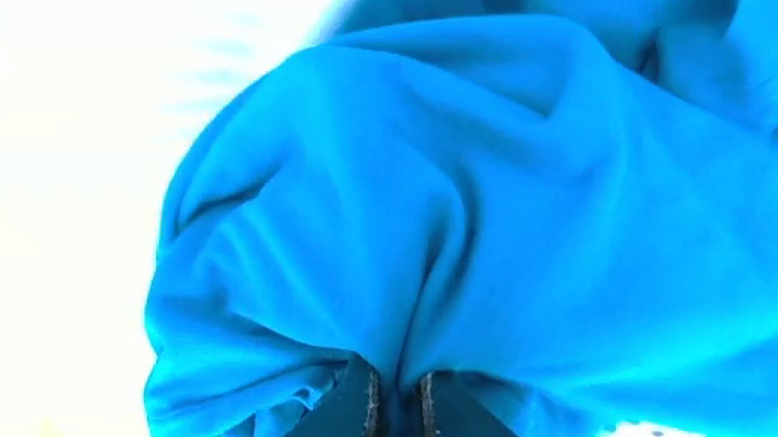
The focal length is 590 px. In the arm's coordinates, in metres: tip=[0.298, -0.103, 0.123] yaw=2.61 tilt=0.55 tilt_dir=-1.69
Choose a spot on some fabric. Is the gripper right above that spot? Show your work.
Fabric: pixel (542, 173)
Going straight down, the gripper lands at: (434, 301)
Error right in the image ~ 0.030 m
Error up in the image ~ 0.047 m
Image right, in the arm's axes = (cos(yaw), sin(yaw)) = (cos(2.61), sin(2.61)) = (-0.862, 0.507)
Image up, in the arm's axes = (-sin(yaw), cos(yaw)) = (-0.507, -0.862)
Move = error right * image right + error up * image up = 0.030 * (-0.862, 0.507) + 0.047 * (-0.507, -0.862) = (-0.050, -0.025) m
Target = tip + move = (0.298, -0.103) + (-0.050, -0.025) = (0.248, -0.128) m
Length of the move = sqrt((-0.050)**2 + (-0.025)**2) = 0.056 m
Lined up (within 0.02 m)? 0.056 >= 0.02, so no
